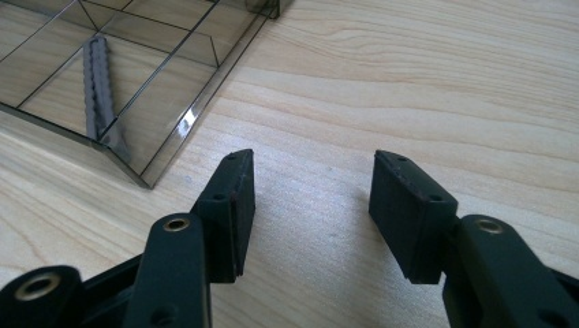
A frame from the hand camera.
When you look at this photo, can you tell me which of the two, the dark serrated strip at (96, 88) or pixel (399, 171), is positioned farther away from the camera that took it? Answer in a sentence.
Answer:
Of the dark serrated strip at (96, 88) and pixel (399, 171), the more remote from the camera is the dark serrated strip at (96, 88).
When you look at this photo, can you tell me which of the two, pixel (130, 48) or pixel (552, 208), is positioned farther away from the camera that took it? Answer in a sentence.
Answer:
Of pixel (130, 48) and pixel (552, 208), the more remote from the camera is pixel (130, 48).
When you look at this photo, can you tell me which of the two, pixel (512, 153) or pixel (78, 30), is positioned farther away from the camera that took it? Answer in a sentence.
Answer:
Of pixel (512, 153) and pixel (78, 30), the more remote from the camera is pixel (78, 30).
